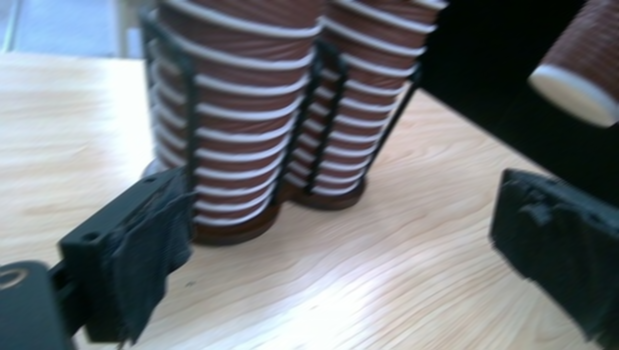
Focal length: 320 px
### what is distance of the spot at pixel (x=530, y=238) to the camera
8.0 cm

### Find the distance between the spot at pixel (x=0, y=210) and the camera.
19.4 cm

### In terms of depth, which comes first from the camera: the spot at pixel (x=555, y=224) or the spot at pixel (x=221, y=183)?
the spot at pixel (x=555, y=224)

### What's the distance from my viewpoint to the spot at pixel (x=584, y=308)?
6.8 cm

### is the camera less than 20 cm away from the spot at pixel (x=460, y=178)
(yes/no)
no

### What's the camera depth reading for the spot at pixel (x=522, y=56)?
99.1 cm

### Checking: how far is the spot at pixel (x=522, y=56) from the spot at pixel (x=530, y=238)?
116.6 cm

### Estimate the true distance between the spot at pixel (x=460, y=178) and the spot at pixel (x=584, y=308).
36.1 cm

